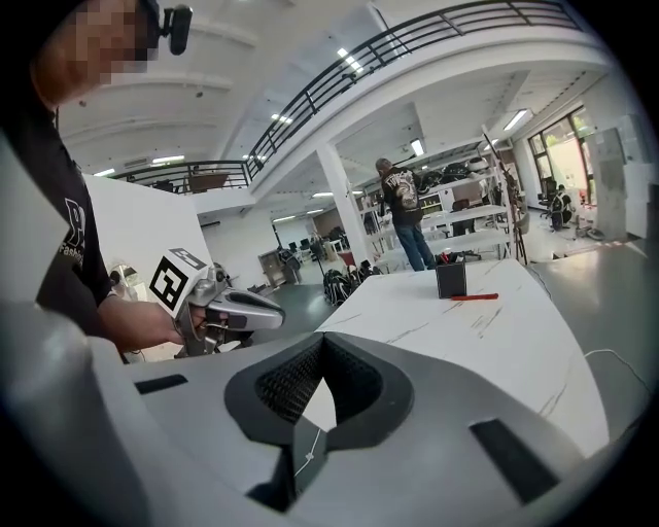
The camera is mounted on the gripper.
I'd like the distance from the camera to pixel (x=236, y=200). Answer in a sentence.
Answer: Pixel (x=236, y=200) lies at roughly 344.5 cm from the camera.
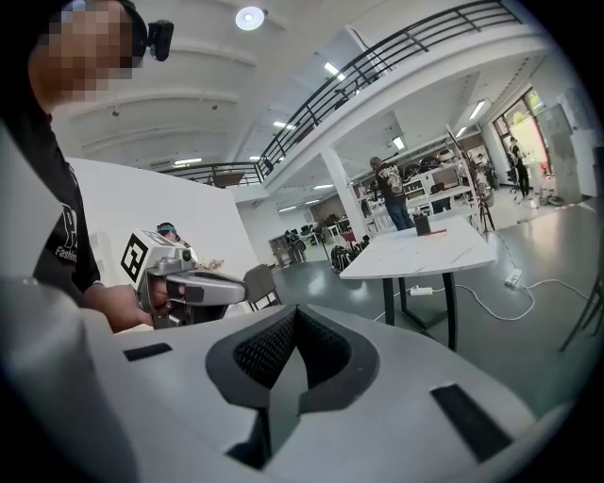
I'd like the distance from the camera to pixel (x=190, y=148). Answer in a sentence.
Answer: Pixel (x=190, y=148) lies at roughly 464.2 cm from the camera.
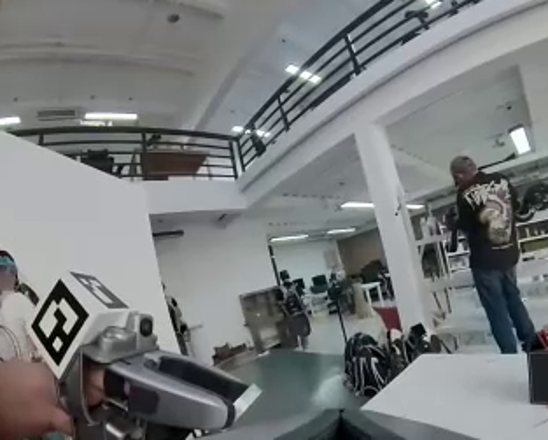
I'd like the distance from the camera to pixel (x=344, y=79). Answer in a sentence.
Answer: Pixel (x=344, y=79) lies at roughly 300.4 cm from the camera.
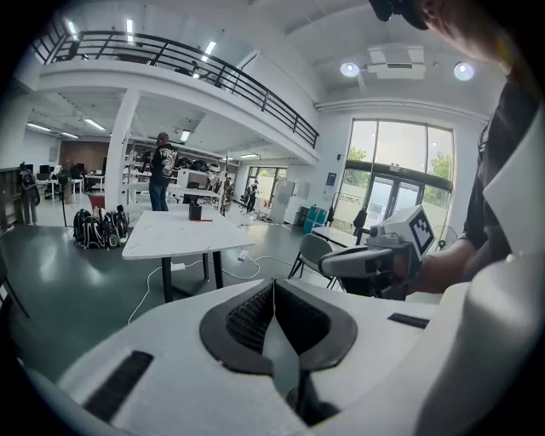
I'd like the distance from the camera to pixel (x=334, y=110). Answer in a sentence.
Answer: Pixel (x=334, y=110) lies at roughly 387.6 cm from the camera.
